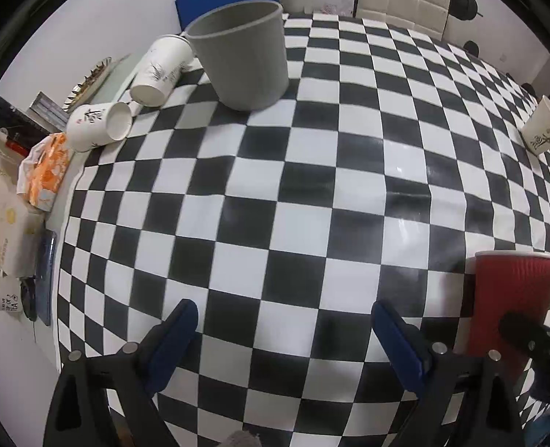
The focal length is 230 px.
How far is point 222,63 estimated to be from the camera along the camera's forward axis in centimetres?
15.5

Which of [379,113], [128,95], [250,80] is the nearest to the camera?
[250,80]

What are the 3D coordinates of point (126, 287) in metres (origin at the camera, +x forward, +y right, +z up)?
(0.190, -0.155, -0.064)

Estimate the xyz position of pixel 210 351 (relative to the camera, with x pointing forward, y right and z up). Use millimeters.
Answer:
(164, -56, -108)

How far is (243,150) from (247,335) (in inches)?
6.53

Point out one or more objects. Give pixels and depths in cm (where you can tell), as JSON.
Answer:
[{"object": "cup", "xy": [507, 303]}, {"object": "grey pot", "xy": [241, 58], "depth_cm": 15.0}]

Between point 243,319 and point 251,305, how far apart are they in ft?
0.045

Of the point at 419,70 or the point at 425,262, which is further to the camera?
the point at 419,70

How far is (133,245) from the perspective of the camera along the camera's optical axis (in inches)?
7.90

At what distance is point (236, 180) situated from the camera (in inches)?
7.87

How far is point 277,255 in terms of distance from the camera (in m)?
0.177

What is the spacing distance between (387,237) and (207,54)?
216 millimetres

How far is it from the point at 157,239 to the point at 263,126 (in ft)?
0.503

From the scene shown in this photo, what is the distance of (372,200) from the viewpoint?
17.8 centimetres

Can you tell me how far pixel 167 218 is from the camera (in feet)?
0.660

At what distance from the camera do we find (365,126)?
0.197 metres

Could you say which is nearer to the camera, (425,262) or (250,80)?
(425,262)

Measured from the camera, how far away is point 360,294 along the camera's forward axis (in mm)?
160
